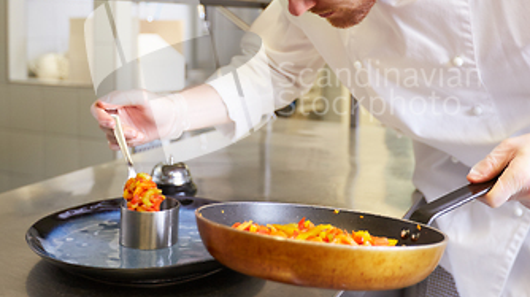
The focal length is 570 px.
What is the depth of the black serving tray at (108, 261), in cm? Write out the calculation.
Opposite edges: (27, 244), (201, 241)
True size: about 26.0 cm
Size in pixels = sqrt((201 - 27)^2 + (244 - 241)^2) = 174 px
Depth = focal length * true size / size in pixels = 570 * 26.0 / 174 = 85.2 cm
